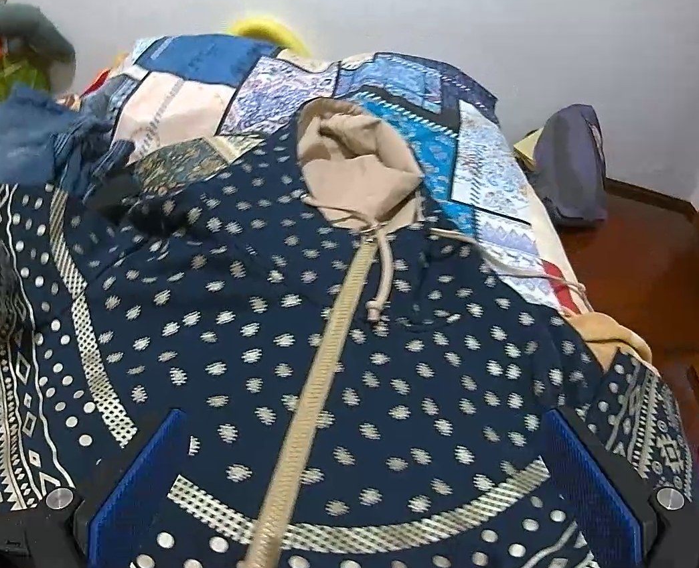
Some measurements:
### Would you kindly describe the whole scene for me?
A dark blue hooded jacket with a pale pattern is spread out in front of two blue gripper fingers. Behind it is a colourful patchwork cover, with other fabric to the left. A plain pale wall and a reddish-brown floor are visible in the background.

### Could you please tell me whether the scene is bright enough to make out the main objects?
Yes, it's bright enough.

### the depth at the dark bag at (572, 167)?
Close to 1258 mm.

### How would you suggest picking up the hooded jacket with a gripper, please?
Gently pinch a fold of the fabric, keeping clear of the zip and drawstrings so they don't snag.

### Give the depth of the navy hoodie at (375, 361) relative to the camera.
Around 279 mm.

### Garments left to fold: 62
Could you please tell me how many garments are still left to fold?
There are 62 garments left to fold.

